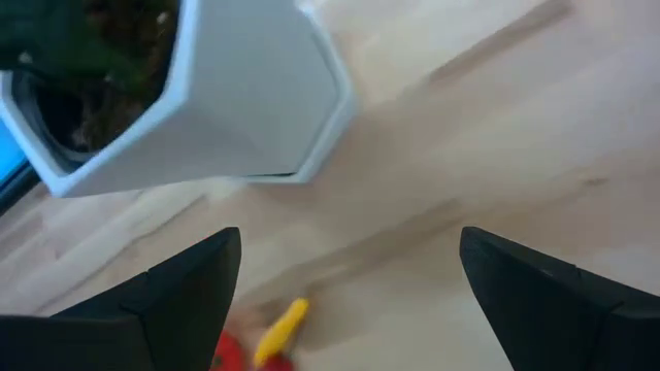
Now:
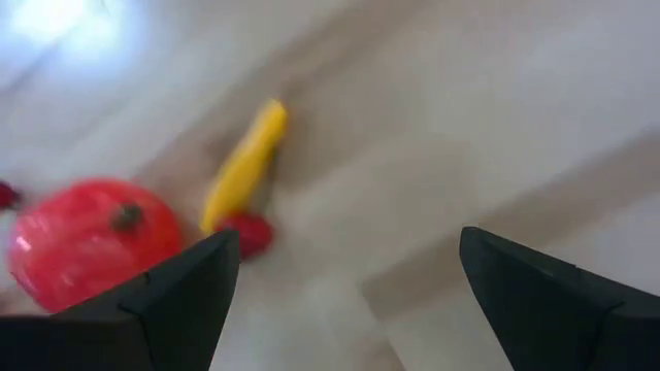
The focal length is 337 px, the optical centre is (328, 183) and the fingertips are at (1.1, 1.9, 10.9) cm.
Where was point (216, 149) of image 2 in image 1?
[265, 311]
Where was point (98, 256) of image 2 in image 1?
out of view
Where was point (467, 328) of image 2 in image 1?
out of view
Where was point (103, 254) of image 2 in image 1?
out of view
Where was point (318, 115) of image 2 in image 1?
[333, 305]
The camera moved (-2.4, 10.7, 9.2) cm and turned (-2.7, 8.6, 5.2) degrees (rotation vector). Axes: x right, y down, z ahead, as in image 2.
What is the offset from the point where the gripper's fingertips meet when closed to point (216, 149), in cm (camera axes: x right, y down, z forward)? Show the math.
Match in image 1: (265, 311)
Lens distortion: small
With the camera's turn undone = (265, 311) rotated by (2.7, -8.6, -5.2) degrees = (224, 305)
Shift in y = 305 - 149 = 156 px
Pixels from centre = 305 - 183 = 122 px
Depth = (focal length * move down - pixels from centre * move ahead) / shift = (337 * 10.7 - 122 * 9.2) / 156 = (3605.9 - 1122.4) / 156 = 2483.5 / 156 = 15.9 cm
Right of the camera = (x - centre x) * depth / focal length = (216 - 328) * 15.9 / 337 = -5.3 cm
Down from the camera = (y - centre y) * depth / focal length = (149 - 183) * 15.9 / 337 = -1.6 cm
From the fingertips = (right, down, depth) - fingertips = (-5.3, -1.6, 15.9) - (1.1, 1.9, 10.9) = (-6.4, -3.5, 5.0) cm
If I closed now, would that point be between the fingertips? no
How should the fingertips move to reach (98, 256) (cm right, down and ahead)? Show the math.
Match in image 1: out of view, so can't triangulate
Estimated depth: about 12.6 cm
Right of the camera = (x - centre x) * depth / focal length = (98 - 328) * 12.6 / 337 = -8.6 cm
Down from the camera = (y - centre y) * depth / focal length = (256 - 183) * 12.6 / 337 = 2.7 cm
From the fingertips = (right, down, depth) - fingertips = (-8.6, 2.7, 12.6) - (1.1, 1.9, 10.9) = (-9.7, 0.8, 1.7) cm
If I closed now, would that point be between the fingertips? no
